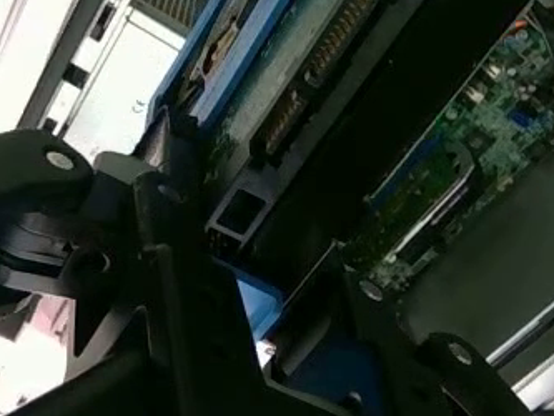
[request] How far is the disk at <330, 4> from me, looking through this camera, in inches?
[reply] 4.5 in.
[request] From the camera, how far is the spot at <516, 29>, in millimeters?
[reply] 489 mm.
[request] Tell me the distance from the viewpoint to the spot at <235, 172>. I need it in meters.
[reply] 0.122 m.
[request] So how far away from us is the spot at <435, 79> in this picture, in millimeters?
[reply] 113 mm.
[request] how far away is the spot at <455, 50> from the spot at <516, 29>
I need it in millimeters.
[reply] 415 mm.
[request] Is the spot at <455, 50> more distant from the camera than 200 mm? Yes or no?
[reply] No.
